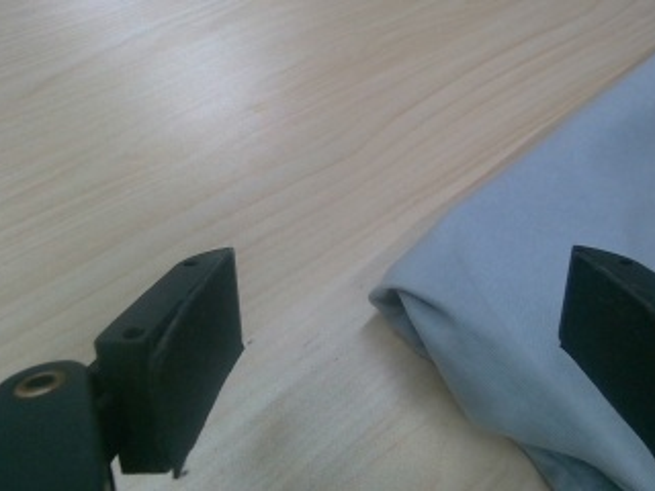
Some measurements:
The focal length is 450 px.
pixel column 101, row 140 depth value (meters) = 0.21
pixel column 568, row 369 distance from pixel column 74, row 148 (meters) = 0.22
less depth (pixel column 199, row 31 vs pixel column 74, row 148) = pixel column 74, row 148
